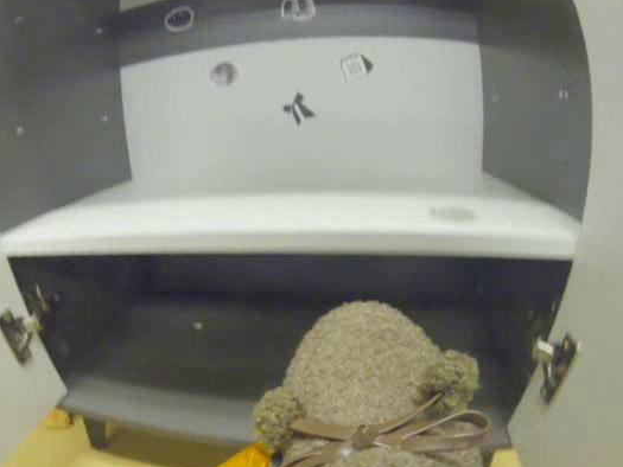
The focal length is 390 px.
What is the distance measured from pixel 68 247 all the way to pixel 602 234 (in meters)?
0.37

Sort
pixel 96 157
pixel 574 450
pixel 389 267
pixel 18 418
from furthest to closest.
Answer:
pixel 389 267 > pixel 96 157 > pixel 18 418 > pixel 574 450

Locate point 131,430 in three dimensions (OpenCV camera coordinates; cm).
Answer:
(-24.1, 29.2, 39.9)

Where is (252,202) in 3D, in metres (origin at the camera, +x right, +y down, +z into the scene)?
(-0.049, -0.031, 0.316)

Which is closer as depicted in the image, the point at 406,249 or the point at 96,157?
the point at 406,249

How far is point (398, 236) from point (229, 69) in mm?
384

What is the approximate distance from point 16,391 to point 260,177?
41.6 cm

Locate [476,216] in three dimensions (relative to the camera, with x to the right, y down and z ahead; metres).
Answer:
(0.122, -0.018, 0.263)

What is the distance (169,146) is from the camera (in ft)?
1.63

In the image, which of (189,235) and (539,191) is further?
(539,191)

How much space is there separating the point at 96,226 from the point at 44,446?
0.39 m

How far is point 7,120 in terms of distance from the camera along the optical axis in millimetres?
253

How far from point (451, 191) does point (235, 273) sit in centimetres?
33.6

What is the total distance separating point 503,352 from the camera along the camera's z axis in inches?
13.43

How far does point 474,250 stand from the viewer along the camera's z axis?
0.714ft

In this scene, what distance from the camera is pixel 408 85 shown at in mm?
451

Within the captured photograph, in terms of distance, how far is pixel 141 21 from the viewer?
1.387ft

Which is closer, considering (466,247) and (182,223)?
(466,247)

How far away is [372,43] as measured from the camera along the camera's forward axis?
1.429 feet

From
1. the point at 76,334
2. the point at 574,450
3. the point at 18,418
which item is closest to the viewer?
the point at 574,450

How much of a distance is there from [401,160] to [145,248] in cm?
35.9

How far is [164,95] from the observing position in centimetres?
46.9

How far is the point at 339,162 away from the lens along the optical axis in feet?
1.63
